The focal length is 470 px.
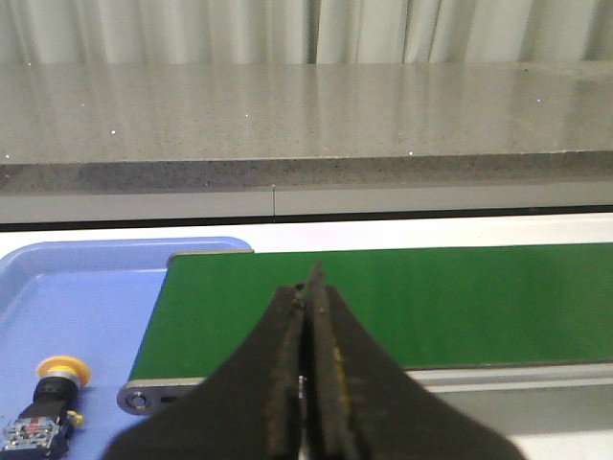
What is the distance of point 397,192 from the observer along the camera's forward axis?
0.626 metres

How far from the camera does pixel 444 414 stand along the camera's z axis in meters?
0.066

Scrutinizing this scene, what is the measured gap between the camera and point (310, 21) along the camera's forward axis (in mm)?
1111

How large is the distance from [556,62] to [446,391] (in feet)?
3.430

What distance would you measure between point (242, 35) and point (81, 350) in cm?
86.0

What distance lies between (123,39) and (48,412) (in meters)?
0.911

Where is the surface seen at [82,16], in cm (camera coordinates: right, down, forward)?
(-48.8, -41.7, 103.1)

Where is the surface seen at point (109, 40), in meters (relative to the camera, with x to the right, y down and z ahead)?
(-0.435, -0.369, 1.041)

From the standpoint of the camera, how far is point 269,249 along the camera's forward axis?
0.573m

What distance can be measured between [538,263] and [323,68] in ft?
2.510

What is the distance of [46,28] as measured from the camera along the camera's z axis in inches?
40.15

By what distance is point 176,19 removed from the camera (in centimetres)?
105.5

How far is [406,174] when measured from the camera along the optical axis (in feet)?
1.992

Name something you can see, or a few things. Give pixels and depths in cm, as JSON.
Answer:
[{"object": "green conveyor belt", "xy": [382, 302], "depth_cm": 37.8}, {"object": "button", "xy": [48, 400], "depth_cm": 33.9}, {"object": "blue tray", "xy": [86, 288], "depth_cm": 49.6}]

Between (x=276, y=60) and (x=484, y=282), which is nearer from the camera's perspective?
(x=484, y=282)

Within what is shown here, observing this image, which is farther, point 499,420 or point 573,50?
point 573,50

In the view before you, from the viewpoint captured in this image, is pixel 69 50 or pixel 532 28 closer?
pixel 69 50

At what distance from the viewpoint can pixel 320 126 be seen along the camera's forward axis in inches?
27.38
